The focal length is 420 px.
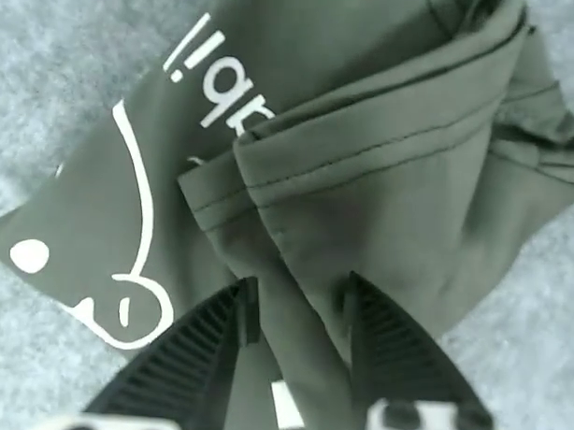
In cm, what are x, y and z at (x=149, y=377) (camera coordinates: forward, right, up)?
(9.0, -2.9, -3.4)

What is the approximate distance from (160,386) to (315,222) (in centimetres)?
7.4

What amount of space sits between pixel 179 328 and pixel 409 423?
58 mm

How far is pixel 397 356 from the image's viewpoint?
3.69 inches

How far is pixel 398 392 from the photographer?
8.3cm

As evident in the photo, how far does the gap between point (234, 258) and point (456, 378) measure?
0.295 feet

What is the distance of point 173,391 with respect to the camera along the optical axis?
87mm

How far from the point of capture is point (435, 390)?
83 mm

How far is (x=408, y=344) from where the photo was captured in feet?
0.320

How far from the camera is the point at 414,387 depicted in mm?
84

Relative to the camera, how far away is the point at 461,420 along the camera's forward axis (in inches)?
2.95

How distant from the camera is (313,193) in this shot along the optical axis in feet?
0.478

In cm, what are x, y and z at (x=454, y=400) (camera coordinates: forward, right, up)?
(8.0, 3.1, -3.4)

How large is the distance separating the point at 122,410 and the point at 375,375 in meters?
0.050

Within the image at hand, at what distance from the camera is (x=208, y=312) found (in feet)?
0.372

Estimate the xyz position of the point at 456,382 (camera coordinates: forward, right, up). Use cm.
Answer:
(8.5, 3.3, -3.3)
